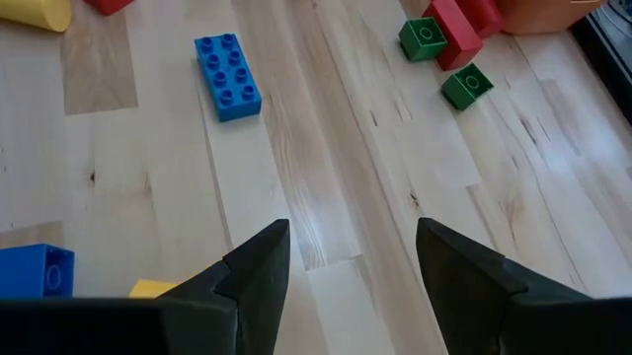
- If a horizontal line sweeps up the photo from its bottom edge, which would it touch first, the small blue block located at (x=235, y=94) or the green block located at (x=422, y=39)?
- the small blue block
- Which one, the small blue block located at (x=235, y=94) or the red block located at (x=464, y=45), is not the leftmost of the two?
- the red block
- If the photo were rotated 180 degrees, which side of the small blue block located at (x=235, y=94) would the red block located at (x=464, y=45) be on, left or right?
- left
